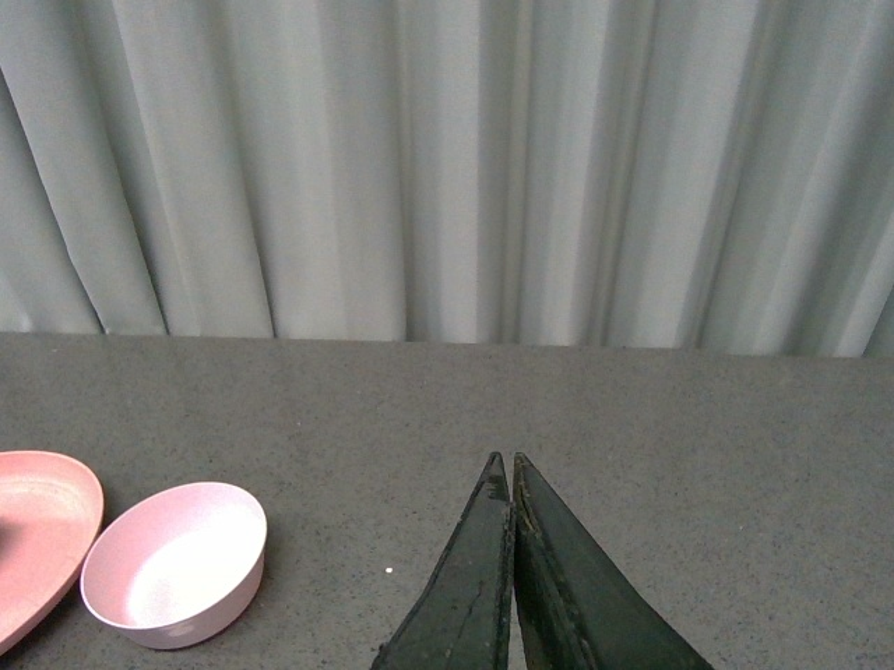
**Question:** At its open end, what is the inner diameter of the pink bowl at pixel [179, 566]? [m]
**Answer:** 0.110

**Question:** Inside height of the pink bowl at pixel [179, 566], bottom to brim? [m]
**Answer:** 0.046

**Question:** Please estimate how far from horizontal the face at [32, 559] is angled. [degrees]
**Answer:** 0

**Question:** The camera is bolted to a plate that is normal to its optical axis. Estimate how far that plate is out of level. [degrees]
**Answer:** 61

